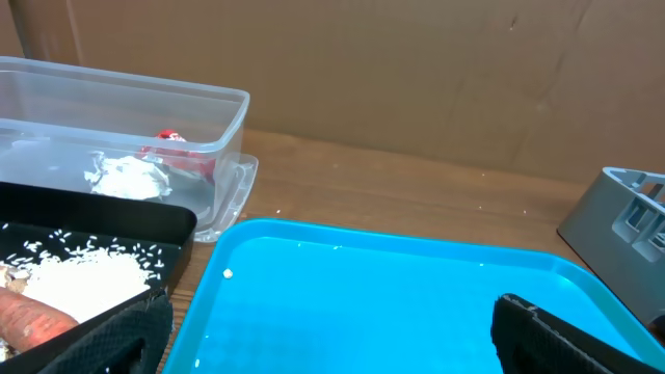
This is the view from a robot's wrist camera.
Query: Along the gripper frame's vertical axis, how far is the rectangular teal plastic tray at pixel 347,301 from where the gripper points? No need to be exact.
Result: Down: 6 inches.
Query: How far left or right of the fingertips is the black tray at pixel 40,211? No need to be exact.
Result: Left: 11 inches.
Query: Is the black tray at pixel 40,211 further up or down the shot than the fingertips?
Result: Up.
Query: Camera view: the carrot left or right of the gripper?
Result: Left.
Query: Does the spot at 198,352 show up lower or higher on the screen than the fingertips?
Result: Lower.
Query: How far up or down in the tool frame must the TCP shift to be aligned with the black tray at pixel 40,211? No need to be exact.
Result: Down: 3 inches.
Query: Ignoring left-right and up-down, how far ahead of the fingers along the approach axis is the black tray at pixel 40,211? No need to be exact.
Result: 8 inches.
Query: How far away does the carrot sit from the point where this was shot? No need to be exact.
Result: 8 inches.
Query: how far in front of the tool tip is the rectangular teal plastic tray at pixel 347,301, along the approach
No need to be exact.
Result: 6 inches.
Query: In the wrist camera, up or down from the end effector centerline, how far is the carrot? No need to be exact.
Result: Down: 4 inches.
